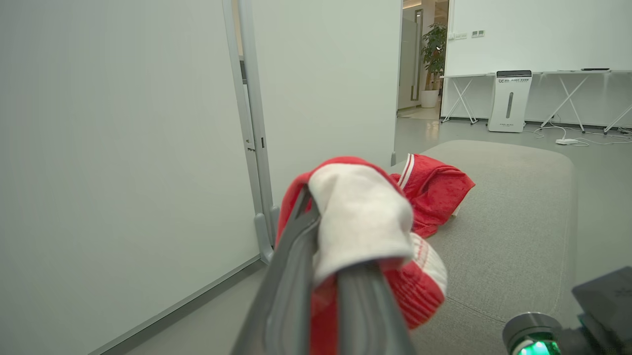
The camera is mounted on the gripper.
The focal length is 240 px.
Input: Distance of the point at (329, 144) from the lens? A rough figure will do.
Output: about 105 centimetres
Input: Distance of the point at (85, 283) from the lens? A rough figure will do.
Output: about 52 centimetres
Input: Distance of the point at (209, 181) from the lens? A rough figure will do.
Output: about 70 centimetres
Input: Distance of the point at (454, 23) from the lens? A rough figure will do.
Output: about 327 centimetres
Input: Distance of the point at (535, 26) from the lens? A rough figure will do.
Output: about 271 centimetres
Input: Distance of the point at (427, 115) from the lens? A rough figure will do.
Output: about 438 centimetres
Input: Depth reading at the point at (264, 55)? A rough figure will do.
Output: about 75 centimetres
